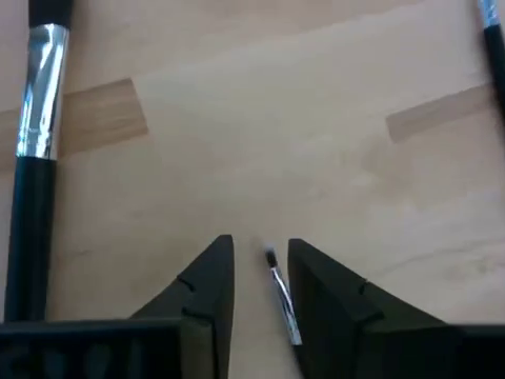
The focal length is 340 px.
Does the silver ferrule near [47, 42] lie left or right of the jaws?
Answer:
left
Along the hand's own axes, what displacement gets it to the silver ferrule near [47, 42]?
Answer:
left by 0.079 m, then up by 0.065 m, then forward by 0.038 m
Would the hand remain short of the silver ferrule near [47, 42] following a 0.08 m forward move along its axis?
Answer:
no
